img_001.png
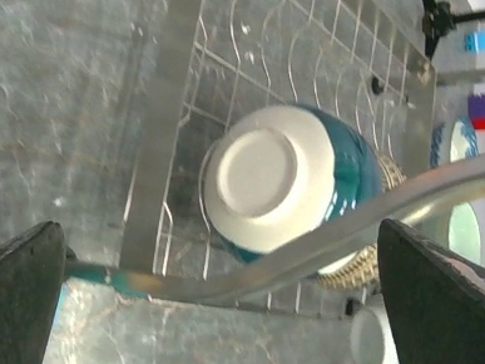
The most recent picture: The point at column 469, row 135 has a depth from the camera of 78 centimetres.
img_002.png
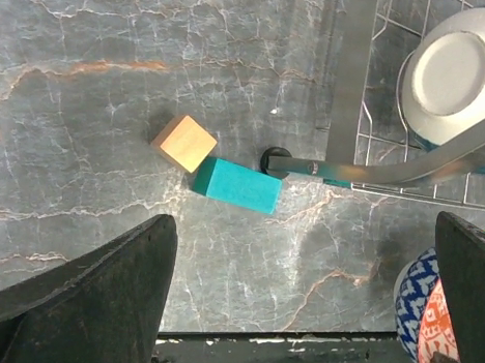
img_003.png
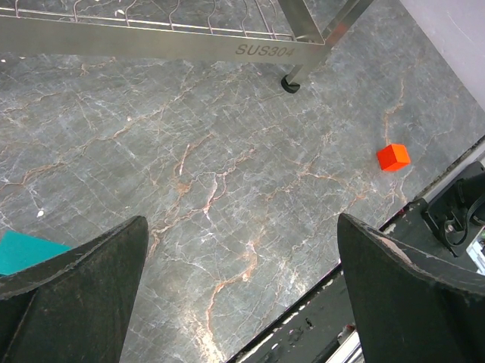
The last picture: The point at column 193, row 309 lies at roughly 25 centimetres from the camera.
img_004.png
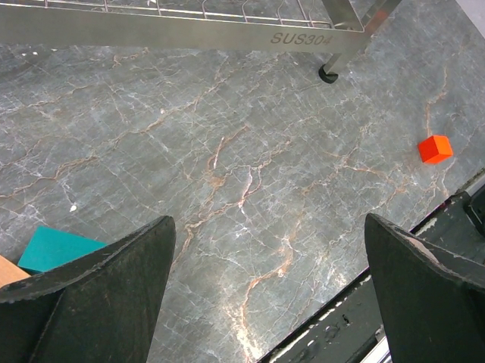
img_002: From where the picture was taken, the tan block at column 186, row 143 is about 27 centimetres away.
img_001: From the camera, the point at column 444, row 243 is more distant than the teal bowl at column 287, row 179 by 34 centimetres.
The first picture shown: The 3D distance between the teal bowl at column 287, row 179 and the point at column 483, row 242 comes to 70 centimetres.
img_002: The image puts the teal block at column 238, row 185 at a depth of 29 centimetres.
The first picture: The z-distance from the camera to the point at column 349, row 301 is 61 centimetres.
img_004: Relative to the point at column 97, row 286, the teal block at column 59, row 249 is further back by 12 centimetres.
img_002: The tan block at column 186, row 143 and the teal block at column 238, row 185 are 4 centimetres apart.
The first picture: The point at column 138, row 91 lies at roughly 37 centimetres from the camera.
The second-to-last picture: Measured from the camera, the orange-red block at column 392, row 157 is 40 centimetres away.
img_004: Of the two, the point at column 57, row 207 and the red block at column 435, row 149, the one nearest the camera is the point at column 57, row 207.
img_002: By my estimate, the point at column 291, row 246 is 34 centimetres from the camera.
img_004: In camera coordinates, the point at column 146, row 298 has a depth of 12 centimetres.
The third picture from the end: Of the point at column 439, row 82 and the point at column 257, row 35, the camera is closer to the point at column 439, row 82.
